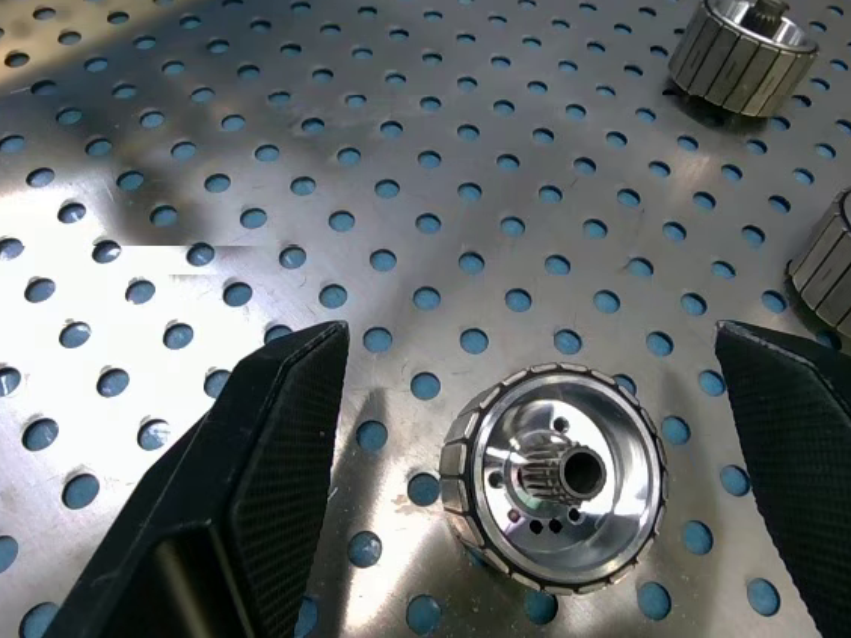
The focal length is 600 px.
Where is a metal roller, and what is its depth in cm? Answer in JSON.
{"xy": [743, 58], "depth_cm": 16.3}
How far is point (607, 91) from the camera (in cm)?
18.6
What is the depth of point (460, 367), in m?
0.127
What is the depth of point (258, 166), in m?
0.152
